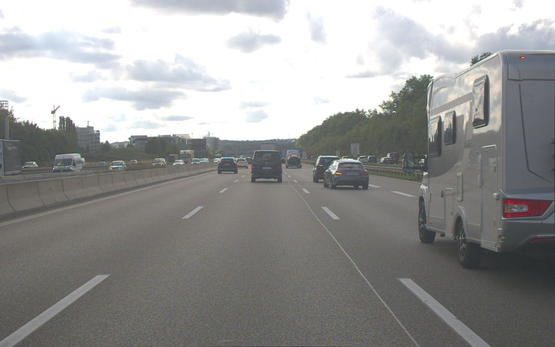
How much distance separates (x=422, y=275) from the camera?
41.7 feet

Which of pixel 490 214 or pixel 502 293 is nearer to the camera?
pixel 502 293

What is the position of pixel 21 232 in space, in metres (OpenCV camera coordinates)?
(-5.03, 1.23, 19.60)

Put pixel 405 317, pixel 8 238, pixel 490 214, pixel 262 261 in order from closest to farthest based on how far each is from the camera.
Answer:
pixel 405 317 < pixel 490 214 < pixel 262 261 < pixel 8 238

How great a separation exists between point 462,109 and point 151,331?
6.96m

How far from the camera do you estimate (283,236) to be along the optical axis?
18787 millimetres

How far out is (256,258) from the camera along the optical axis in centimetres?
1473

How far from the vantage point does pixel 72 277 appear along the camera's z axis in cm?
1239

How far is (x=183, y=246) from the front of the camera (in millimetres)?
16661

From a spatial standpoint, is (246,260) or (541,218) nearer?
(541,218)

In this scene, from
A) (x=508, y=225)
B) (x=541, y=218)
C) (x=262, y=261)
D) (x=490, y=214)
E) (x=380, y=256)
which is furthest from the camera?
(x=380, y=256)

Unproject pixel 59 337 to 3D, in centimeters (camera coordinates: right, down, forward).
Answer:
(-182, 140, 833)

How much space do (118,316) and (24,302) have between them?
1405 mm

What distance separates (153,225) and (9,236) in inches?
148

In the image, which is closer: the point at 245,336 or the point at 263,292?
the point at 245,336

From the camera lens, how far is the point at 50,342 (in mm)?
8115

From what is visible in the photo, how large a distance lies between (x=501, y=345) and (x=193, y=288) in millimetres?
4240

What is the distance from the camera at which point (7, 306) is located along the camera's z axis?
32.6ft

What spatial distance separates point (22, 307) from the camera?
9909 mm

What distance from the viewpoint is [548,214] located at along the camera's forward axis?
10140 mm

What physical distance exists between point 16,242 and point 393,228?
7.96 meters

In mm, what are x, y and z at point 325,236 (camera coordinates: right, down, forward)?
(937, 1260, 18820)

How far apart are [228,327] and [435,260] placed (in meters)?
6.27
